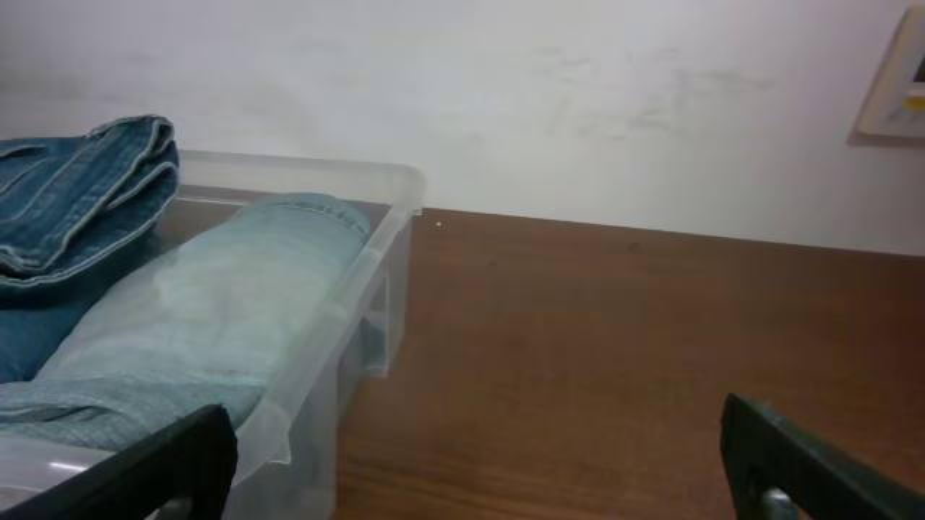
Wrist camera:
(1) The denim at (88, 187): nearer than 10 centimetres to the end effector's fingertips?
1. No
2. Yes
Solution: 1
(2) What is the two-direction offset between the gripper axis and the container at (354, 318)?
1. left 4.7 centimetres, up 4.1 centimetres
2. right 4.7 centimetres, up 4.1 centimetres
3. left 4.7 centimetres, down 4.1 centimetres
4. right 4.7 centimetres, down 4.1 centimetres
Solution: 3
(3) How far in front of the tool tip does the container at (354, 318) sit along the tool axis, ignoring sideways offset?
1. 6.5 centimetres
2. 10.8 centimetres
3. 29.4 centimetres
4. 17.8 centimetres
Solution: 2
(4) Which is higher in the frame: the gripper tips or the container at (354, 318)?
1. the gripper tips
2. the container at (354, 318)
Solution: 2
